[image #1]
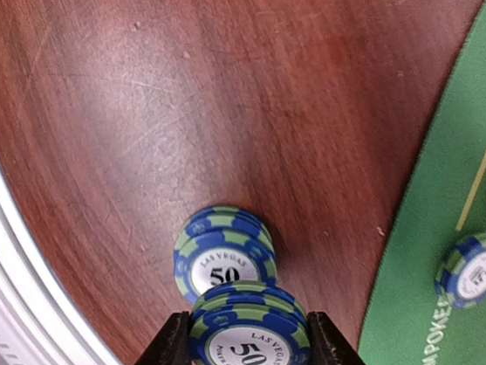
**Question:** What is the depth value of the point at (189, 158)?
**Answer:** 0.111 m

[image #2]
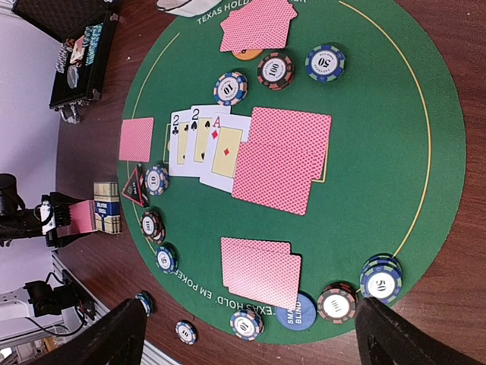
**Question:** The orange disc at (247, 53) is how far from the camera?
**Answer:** 0.277 m

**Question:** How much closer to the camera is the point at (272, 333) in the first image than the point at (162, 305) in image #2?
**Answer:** 0.289 m

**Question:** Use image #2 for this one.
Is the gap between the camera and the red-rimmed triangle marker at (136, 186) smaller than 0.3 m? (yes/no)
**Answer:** no

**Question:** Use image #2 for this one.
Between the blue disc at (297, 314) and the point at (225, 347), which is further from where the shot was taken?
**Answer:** the point at (225, 347)

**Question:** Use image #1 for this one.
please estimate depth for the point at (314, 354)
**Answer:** 0.083 m

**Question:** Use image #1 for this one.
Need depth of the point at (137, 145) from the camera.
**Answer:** 0.110 m

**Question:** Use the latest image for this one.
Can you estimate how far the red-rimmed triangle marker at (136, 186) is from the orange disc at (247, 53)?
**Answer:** 0.249 m

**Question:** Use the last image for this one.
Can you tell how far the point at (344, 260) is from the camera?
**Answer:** 0.231 m

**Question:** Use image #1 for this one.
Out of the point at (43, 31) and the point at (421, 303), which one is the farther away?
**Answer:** the point at (421, 303)

